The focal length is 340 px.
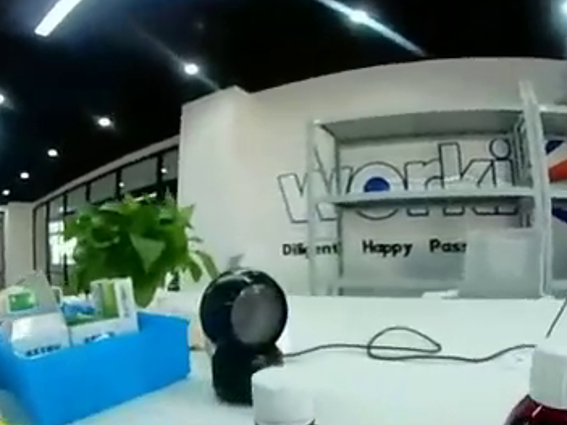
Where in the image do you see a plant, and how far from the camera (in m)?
[138, 244], 0.593 m

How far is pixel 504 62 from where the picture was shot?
2301 mm

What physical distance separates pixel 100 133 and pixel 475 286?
15.624 feet

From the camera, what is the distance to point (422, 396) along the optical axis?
290 mm

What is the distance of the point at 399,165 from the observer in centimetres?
261.5

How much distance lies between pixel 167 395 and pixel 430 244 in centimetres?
244.1

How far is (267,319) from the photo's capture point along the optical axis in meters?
0.336

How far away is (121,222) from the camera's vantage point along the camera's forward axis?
0.636 metres

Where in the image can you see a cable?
(422, 348)

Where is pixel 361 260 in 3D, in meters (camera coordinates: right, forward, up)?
(0.614, 2.637, -0.376)

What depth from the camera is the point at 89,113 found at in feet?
12.573

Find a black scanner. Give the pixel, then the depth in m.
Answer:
[241, 327], 0.316 m

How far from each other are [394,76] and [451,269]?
1.705 meters

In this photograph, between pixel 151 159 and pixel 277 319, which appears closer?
pixel 277 319

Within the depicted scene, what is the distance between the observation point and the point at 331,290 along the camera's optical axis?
2.565 m

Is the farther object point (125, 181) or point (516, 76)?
point (125, 181)

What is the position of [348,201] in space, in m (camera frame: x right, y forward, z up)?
(0.433, 2.287, 0.082)

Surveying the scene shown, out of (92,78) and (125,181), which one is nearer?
(92,78)

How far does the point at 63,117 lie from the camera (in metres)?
3.726

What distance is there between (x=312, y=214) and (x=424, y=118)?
1043 mm
